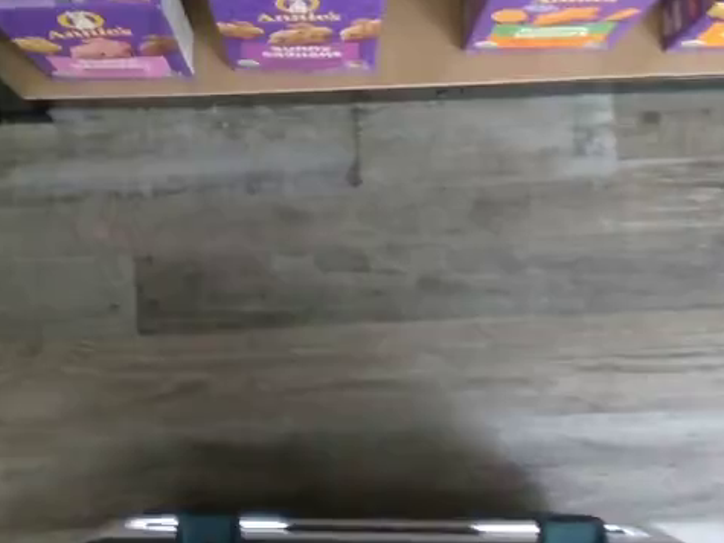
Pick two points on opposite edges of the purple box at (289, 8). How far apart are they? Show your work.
Physical size ≈ 13.7 cm
Endpoints: (212, 8), (384, 8)
Apparent size = 384 − 212 = 172 px
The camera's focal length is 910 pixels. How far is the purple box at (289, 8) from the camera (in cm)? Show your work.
Depth = focal length × physical size ÷ apparent size = 910 × 13.7 ÷ 172 = 72.5 cm
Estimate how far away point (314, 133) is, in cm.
96.1
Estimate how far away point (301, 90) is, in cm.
90.1
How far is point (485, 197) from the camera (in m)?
0.949
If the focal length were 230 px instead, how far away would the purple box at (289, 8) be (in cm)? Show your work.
Depth = focal length × physical size ÷ apparent size = 230 × 13.7 ÷ 172 = 18.3 cm
